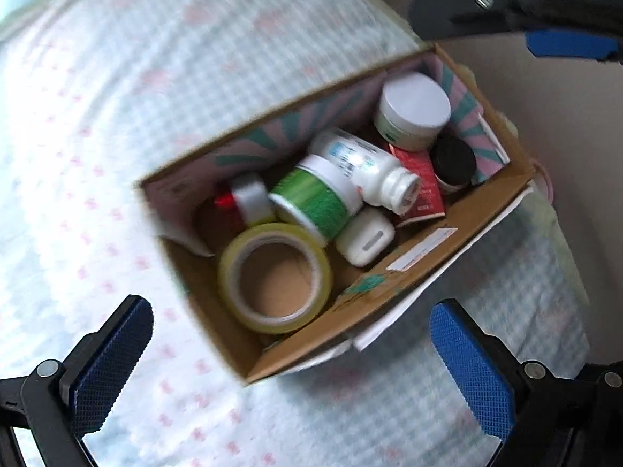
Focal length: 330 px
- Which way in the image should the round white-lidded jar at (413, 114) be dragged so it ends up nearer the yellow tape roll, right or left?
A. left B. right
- A
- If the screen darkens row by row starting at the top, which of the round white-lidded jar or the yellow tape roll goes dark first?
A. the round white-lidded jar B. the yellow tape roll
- A
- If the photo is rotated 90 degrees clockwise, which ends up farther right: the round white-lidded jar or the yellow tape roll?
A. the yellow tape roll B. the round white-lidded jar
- B
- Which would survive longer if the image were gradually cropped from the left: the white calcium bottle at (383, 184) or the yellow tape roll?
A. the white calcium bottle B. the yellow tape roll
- A
